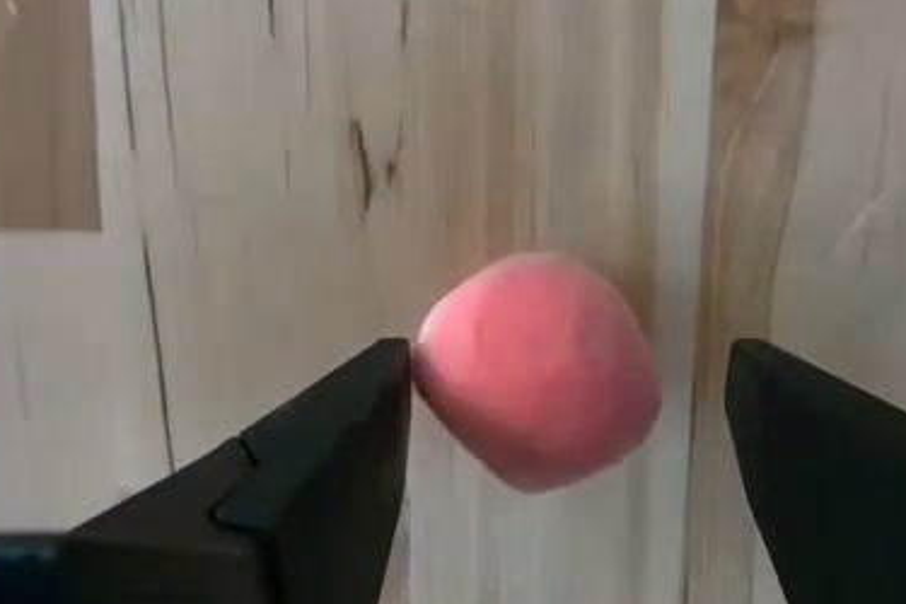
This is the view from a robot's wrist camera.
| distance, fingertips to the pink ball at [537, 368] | 1.0cm |
